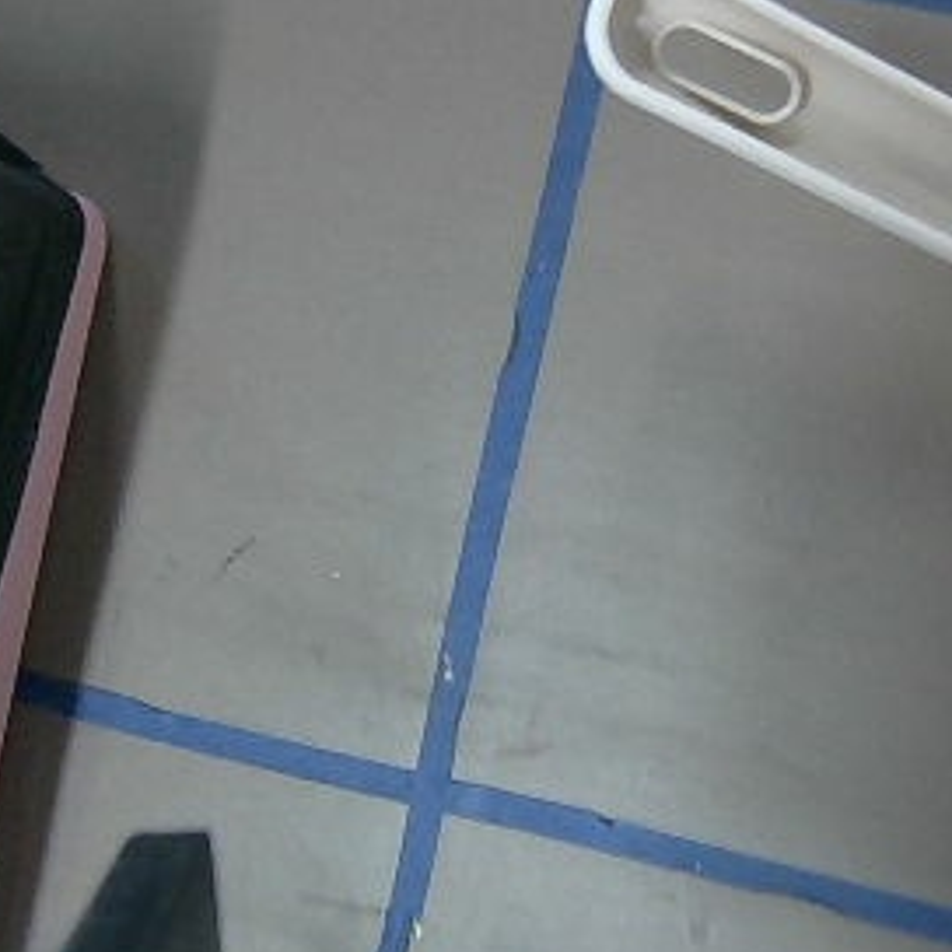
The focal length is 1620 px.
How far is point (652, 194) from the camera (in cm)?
42.7
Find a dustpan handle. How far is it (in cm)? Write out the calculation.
Location: (684, 43)
Edges: (824, 196), (890, 69)
Size in the image = sqrt((890 - 824)^2 + (196 - 69)^2) = 143 px
Actual size: about 3.4 cm
Distance = focal length * actual size / size in the image = 1620 * 3.4 / 143 = 38.5 cm
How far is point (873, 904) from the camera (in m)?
0.430
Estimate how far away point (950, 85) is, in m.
0.416
